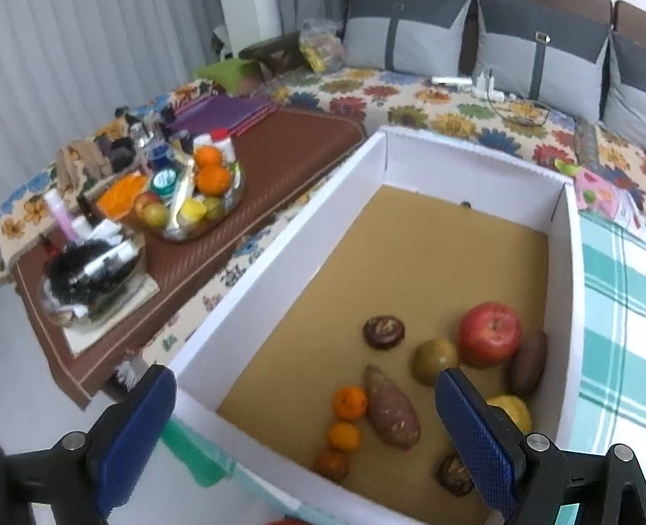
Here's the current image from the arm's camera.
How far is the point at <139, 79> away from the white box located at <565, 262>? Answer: ~116.5 inches.
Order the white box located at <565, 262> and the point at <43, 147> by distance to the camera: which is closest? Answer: The white box located at <565, 262>.
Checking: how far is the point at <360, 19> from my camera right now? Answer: ~48.9 inches.
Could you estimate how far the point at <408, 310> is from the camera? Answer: ~15.4 inches.
